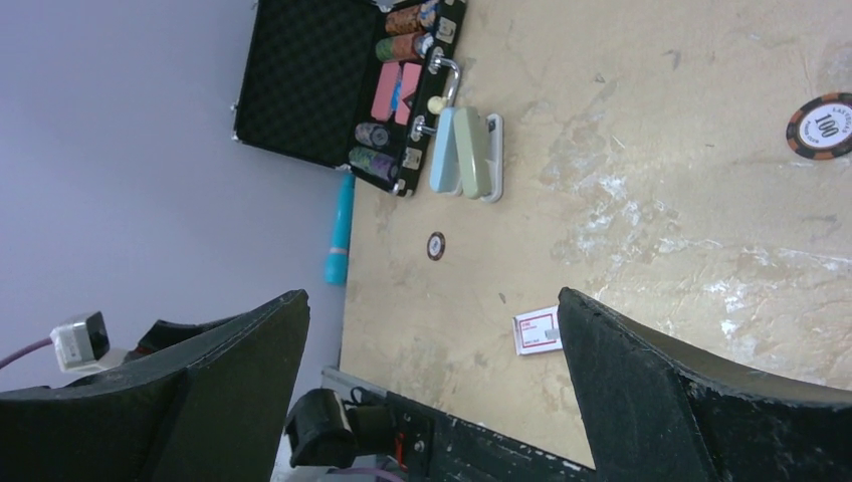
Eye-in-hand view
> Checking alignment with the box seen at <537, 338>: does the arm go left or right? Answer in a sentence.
Relative to my fingers, the box seen at <537, 338> is on my right.
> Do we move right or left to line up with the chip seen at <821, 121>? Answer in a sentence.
Measured against the claw, the chip seen at <821, 121> lies right.
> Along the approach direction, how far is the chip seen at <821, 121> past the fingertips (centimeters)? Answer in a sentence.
Depth-wise, along the approach, the chip seen at <821, 121> lies in front of the fingers by 15.1 centimeters.
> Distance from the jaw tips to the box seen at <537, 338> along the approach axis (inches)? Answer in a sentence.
Depth-wise, along the approach, the box seen at <537, 338> lies in front of the fingers by 5.4 inches.
